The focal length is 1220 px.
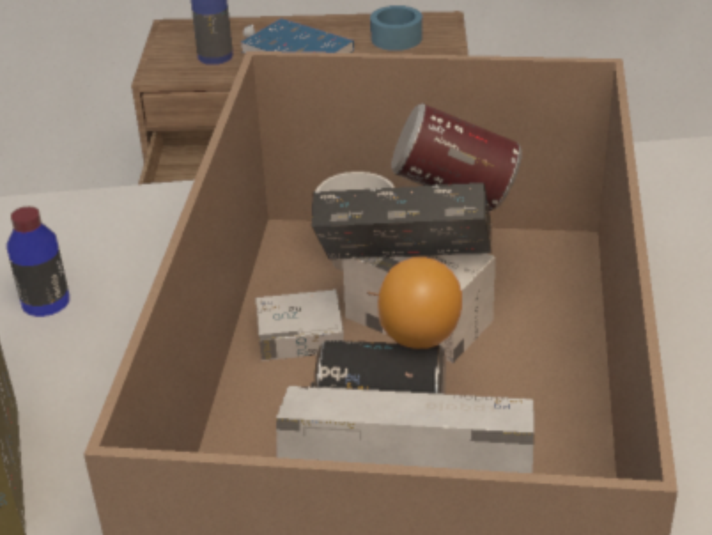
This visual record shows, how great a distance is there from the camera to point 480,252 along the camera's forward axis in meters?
1.205

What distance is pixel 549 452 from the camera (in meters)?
1.122

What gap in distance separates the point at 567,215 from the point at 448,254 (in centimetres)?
23.1

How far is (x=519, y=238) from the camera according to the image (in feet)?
4.554

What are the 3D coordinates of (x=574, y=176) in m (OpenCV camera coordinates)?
(0.243, -0.101, 1.351)

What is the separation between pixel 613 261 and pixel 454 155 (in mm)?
192

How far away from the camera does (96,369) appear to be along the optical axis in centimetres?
124.0

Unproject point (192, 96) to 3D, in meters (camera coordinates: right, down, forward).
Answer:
(-0.308, -0.321, 2.274)

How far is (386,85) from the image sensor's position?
130.8 centimetres

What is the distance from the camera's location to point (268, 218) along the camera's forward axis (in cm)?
143.5

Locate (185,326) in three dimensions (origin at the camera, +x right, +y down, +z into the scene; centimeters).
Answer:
(-15.0, 5.2, 106.8)

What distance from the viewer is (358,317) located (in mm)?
1273

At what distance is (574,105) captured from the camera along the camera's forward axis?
129.7 centimetres

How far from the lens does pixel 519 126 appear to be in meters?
1.320

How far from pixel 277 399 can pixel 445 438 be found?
309 millimetres
